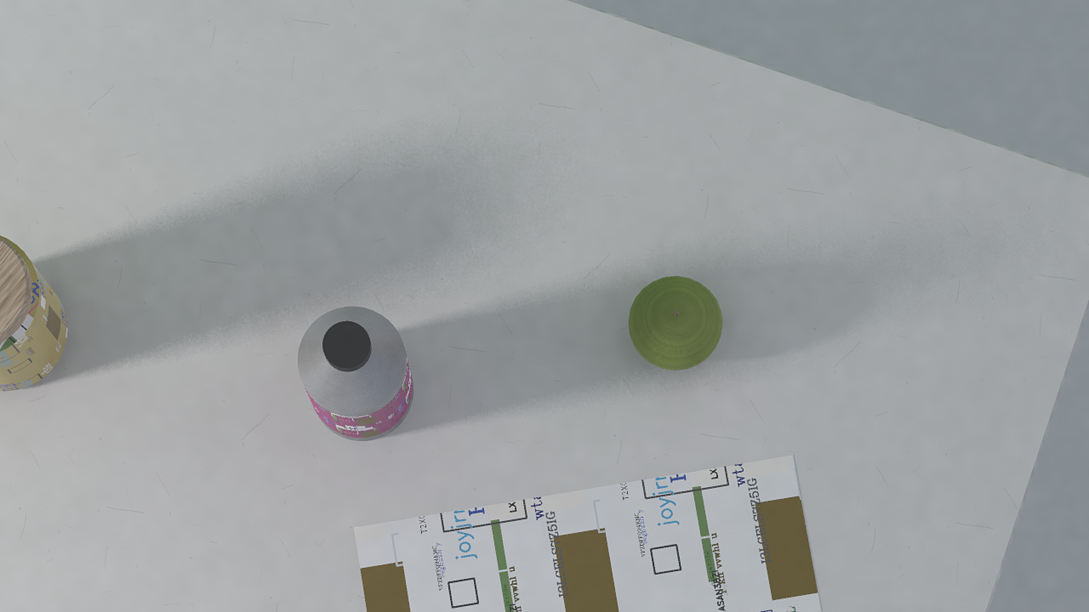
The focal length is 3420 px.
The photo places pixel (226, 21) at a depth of 2.35 metres.
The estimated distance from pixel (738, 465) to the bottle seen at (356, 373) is 0.29 metres.
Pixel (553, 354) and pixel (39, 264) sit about 0.35 metres from each other.
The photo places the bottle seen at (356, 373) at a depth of 2.15 metres.
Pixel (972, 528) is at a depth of 2.27 metres.
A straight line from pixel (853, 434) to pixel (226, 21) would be 0.51 metres long.
